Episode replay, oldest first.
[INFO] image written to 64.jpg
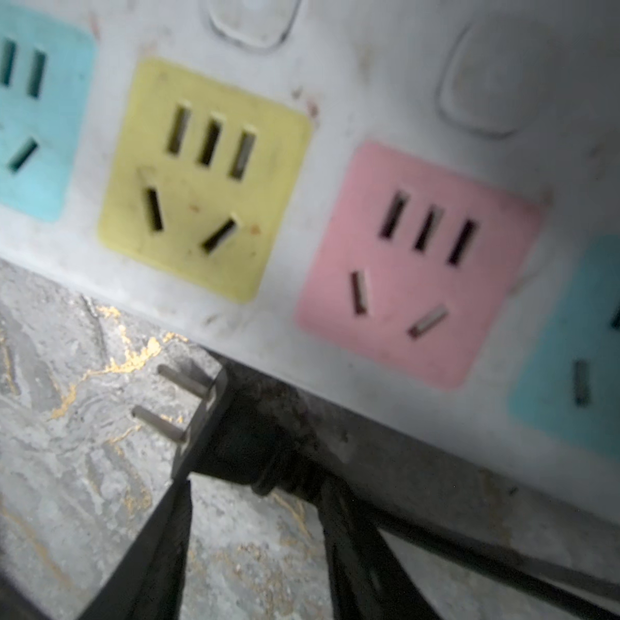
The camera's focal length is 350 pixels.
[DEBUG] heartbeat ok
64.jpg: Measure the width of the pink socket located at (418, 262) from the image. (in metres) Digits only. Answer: 0.033
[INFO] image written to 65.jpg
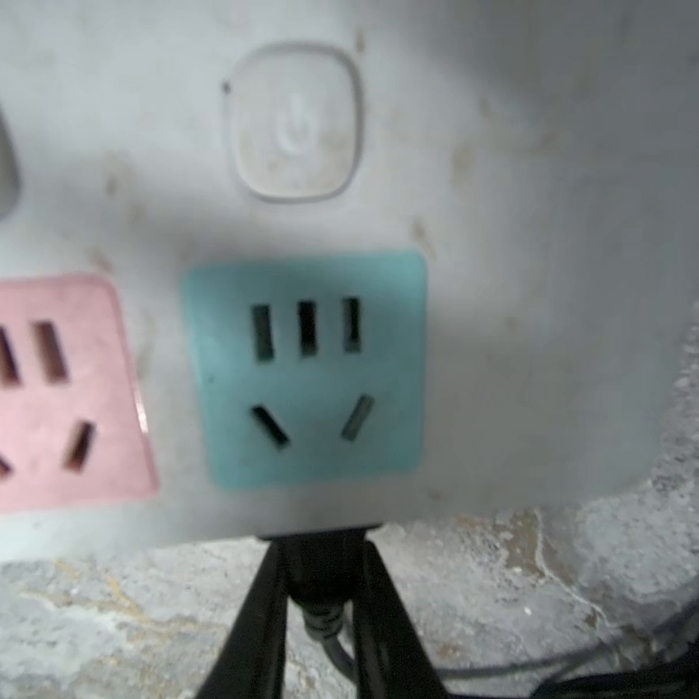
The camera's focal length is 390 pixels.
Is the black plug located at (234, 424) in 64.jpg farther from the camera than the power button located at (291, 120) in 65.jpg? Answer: yes
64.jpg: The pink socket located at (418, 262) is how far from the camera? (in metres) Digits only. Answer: 0.062
